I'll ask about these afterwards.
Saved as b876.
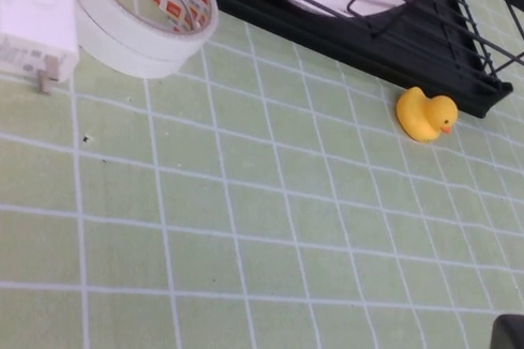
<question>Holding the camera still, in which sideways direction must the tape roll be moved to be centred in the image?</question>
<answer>right</answer>
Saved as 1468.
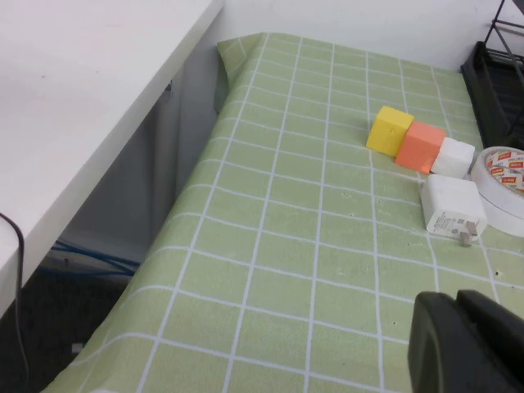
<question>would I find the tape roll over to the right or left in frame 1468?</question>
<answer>right</answer>
